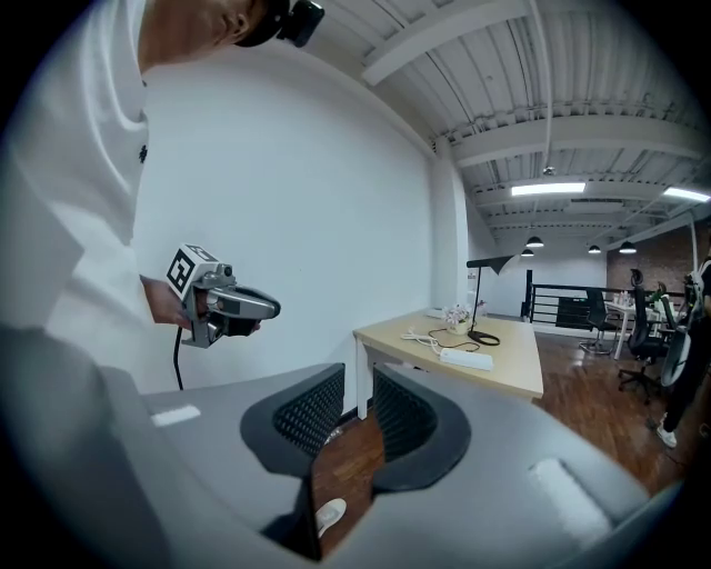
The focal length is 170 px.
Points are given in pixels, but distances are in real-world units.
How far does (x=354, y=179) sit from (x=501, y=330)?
142.9 centimetres

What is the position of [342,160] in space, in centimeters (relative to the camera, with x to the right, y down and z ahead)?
(-9.7, -79.3, 94.2)

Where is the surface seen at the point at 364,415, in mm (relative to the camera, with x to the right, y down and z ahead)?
(57, 1052, 1133)

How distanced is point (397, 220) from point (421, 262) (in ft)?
1.718

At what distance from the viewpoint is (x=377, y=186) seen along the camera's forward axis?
1.152 m

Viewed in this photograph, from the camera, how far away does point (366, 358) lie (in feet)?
3.602

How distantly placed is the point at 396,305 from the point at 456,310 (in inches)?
20.36

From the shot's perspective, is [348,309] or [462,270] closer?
[348,309]

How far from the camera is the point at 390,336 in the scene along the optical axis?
0.948 metres

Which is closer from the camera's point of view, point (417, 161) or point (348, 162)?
point (348, 162)

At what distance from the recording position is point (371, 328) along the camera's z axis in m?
1.082

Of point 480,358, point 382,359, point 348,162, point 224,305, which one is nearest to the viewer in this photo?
point 224,305

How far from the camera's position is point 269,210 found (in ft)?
2.290

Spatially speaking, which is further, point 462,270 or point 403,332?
point 462,270

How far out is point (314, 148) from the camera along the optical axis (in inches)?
31.98

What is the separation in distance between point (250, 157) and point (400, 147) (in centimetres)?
140.2

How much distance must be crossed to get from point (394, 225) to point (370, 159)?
54.7cm

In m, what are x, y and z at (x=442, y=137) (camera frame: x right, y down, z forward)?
(1.125, -1.934, 1.661)

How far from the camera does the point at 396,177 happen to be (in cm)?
130.6

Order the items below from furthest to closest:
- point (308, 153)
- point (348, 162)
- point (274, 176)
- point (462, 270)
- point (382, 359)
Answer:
point (462, 270) > point (382, 359) > point (348, 162) > point (308, 153) > point (274, 176)

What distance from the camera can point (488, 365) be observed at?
521 mm

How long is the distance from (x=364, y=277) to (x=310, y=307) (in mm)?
420

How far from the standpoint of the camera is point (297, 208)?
785mm
